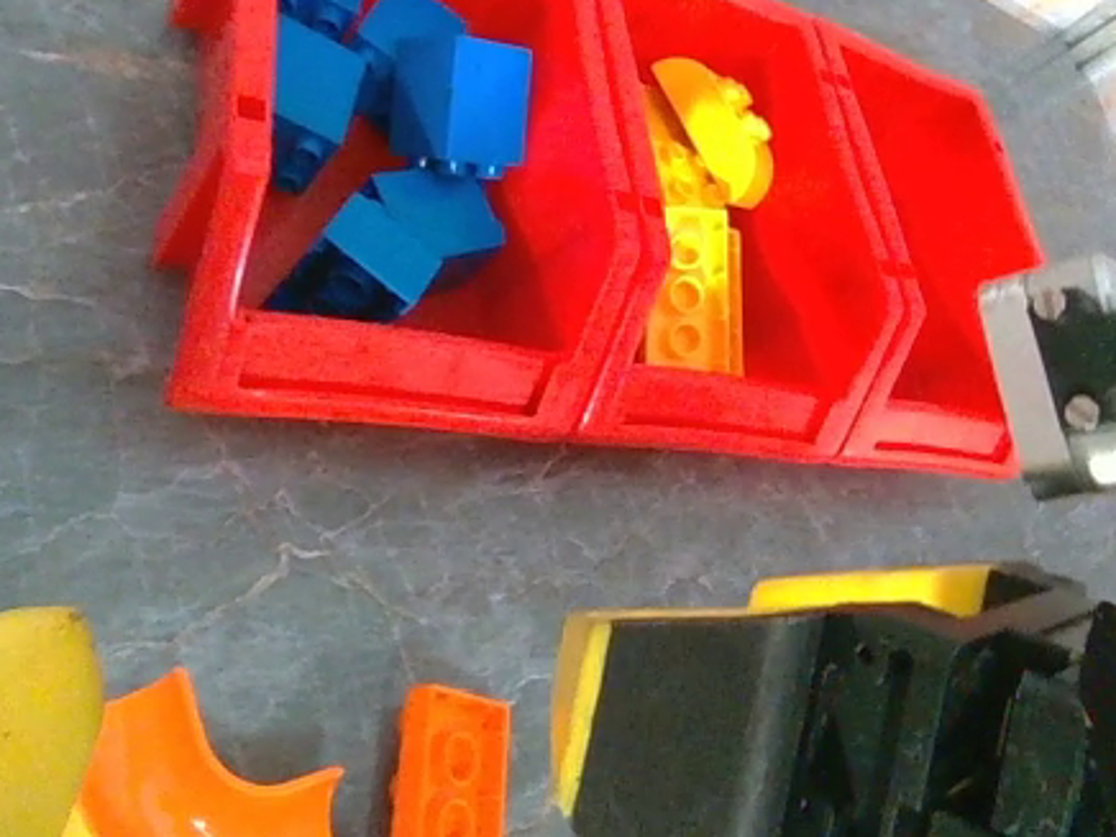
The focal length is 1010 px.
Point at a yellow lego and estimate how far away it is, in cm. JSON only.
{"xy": [728, 136], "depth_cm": 38.5}
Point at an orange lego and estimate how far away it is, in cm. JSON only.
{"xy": [165, 822], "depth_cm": 21.4}
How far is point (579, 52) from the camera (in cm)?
32.5
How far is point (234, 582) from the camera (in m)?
0.265
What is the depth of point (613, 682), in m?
0.168
